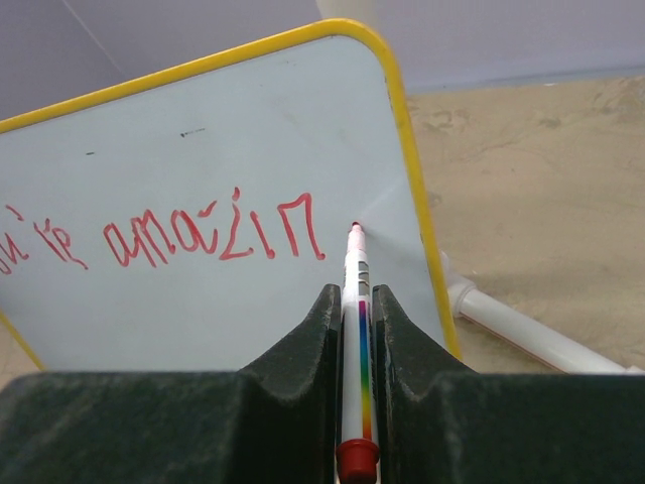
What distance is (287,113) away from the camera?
0.637 ft

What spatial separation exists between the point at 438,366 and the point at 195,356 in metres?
0.26

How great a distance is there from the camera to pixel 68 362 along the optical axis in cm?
36.0

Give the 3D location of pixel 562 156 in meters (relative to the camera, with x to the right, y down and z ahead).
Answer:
(0.243, -0.086, 0.421)

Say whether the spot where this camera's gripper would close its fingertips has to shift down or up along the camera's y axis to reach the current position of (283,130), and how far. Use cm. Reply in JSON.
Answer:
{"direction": "up", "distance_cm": 7.8}

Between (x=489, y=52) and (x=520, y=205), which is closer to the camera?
(x=520, y=205)

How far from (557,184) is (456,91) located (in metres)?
0.20

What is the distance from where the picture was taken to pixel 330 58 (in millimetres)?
175

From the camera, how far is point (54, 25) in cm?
73.7

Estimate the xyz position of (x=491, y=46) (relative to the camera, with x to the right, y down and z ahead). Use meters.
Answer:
(0.208, -0.241, 0.524)

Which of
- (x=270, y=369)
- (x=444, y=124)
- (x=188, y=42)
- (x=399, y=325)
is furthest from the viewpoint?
(x=188, y=42)

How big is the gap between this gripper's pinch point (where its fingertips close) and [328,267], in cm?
8.5

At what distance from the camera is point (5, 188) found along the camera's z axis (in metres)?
0.28

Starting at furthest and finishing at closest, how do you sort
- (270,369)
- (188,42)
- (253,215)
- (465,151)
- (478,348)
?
(188,42), (465,151), (478,348), (253,215), (270,369)

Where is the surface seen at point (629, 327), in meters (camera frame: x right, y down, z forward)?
(0.229, 0.064, 0.304)

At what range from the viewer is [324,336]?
10.1cm

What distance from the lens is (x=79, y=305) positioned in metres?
0.32

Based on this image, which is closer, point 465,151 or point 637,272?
point 637,272

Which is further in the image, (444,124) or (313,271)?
(444,124)

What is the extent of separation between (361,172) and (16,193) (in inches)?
8.66

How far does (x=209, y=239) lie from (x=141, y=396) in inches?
8.64

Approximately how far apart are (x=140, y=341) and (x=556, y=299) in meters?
0.32

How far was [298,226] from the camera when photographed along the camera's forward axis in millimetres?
224

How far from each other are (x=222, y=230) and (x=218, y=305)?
0.06 meters

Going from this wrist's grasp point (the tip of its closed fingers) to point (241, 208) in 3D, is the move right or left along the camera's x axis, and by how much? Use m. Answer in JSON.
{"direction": "left", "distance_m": 0.053}

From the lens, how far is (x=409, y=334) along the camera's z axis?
0.332 feet

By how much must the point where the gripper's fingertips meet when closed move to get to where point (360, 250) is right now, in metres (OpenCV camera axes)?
(0.004, -0.024, 0.039)
